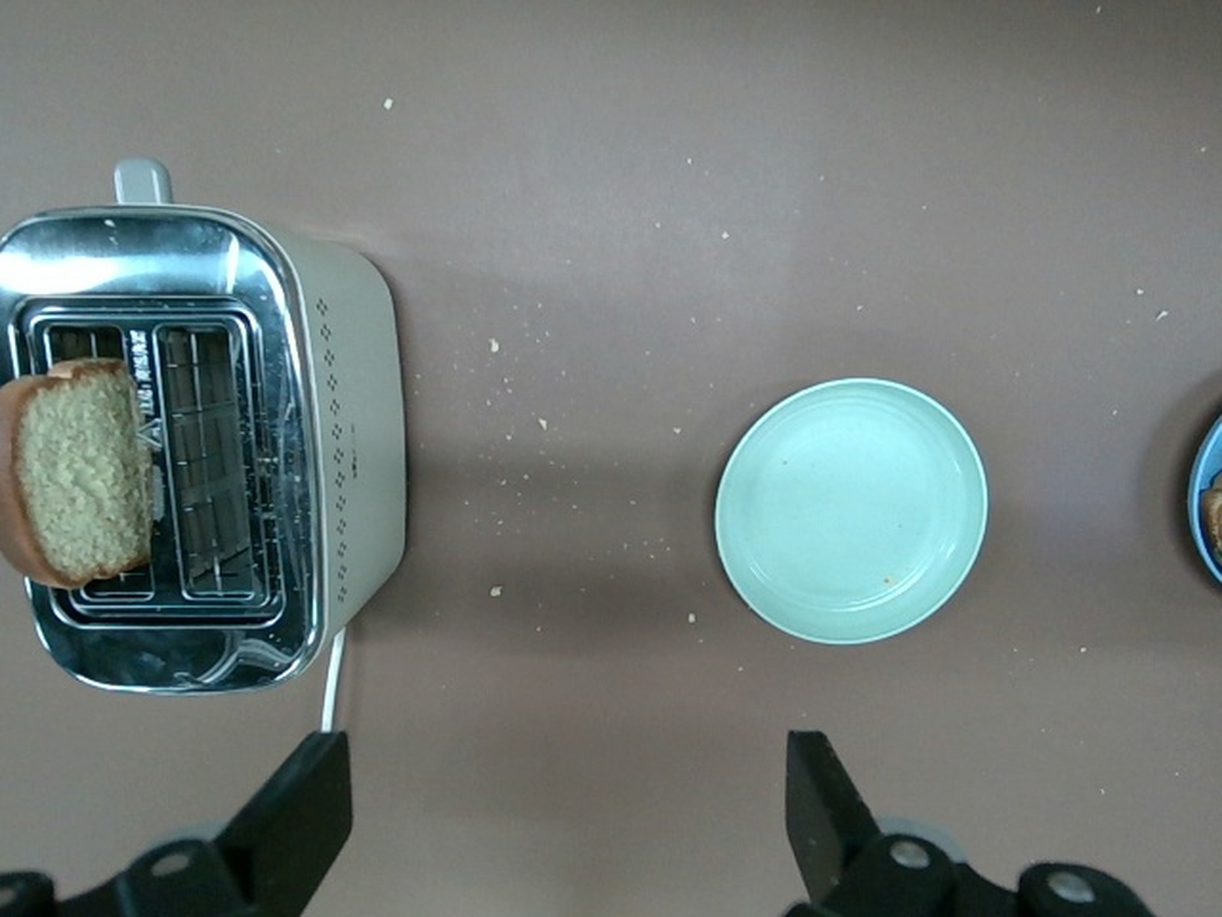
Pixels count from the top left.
**Question:** Starting from the centre of the picture, which direction leads toward the toaster, right or left? Return JSON.
**Answer:** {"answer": "left"}

**Question:** Suppose the toaster gets bumped leftward in the photo. Does that move it toward the centre? Return JSON.
**Answer:** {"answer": "no"}

**Question:** With x increasing rightward, is the step dx from the pale green plate at (854, 509) to the image centre positive? Return JSON.
**Answer:** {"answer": "no"}

